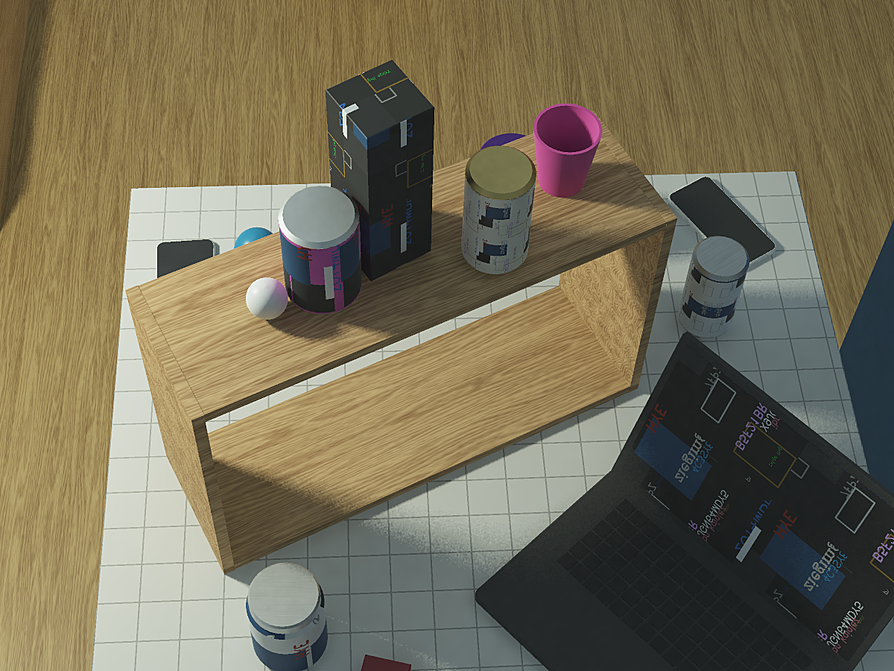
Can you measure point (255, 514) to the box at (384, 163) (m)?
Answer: approximately 0.50 m
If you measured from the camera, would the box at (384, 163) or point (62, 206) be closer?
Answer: the box at (384, 163)
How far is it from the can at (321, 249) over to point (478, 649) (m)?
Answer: approximately 0.49 m
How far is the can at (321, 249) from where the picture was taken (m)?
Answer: approximately 1.38 m
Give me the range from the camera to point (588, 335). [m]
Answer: approximately 1.83 m
